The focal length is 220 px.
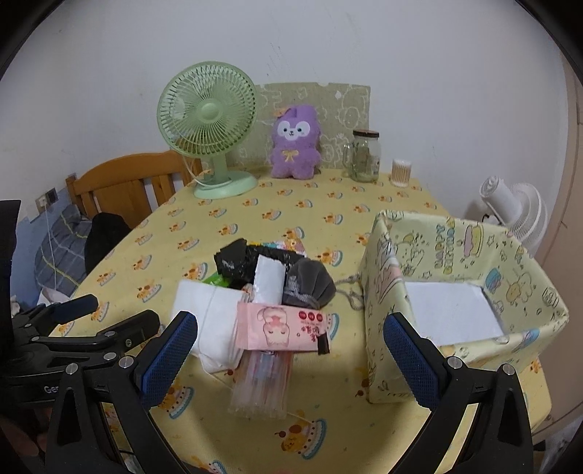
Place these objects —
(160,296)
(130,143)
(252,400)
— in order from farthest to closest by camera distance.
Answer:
(130,143) → (160,296) → (252,400)

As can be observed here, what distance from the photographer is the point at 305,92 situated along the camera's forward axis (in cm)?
54.1

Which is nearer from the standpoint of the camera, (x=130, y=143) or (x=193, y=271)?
(x=193, y=271)

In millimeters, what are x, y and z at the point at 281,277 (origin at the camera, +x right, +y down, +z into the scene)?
(-8, 27, 219)

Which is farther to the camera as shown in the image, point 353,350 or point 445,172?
point 445,172

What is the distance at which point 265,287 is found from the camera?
8.05 inches

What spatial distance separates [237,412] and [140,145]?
0.933 metres

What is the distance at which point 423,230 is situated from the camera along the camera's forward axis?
20.8 cm

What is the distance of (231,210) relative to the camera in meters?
0.452

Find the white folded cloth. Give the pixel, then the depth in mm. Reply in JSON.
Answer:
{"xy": [208, 321], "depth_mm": 181}

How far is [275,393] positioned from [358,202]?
0.409 metres

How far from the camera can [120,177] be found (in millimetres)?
736

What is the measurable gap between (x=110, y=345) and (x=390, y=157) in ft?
2.487

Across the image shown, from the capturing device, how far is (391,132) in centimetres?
57.0

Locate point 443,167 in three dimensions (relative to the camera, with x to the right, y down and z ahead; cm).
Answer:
(51.9, -28.0, 59.2)

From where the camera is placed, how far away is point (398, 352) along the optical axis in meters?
0.087

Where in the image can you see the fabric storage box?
(525, 288)

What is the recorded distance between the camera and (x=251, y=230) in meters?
0.382

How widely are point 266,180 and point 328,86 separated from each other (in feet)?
1.124
